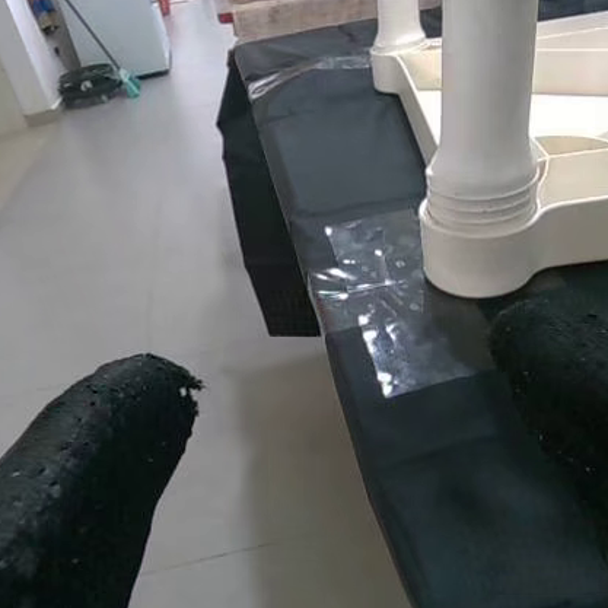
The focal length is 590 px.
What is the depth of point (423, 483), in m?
0.201
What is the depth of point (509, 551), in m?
0.175
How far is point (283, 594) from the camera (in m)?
0.923
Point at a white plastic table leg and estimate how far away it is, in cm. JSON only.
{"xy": [401, 22], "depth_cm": 47.6}
